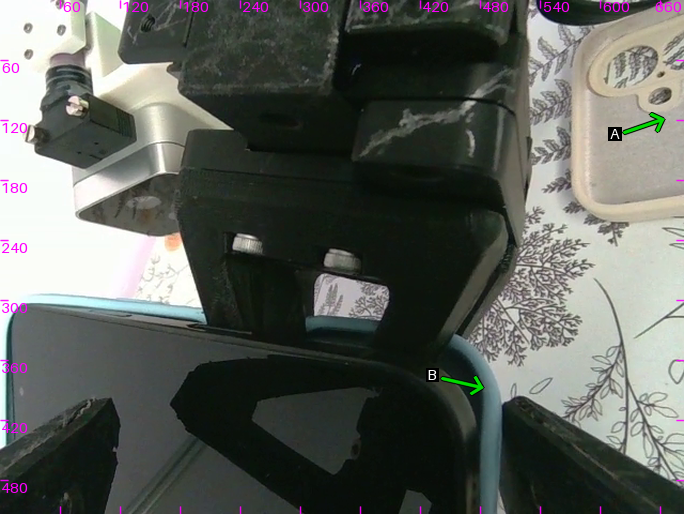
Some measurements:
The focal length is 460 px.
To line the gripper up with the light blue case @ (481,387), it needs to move 1.3 inches right.
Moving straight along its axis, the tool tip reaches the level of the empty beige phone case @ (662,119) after 3.5 inches.
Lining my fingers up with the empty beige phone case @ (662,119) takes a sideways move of 4.8 inches right.
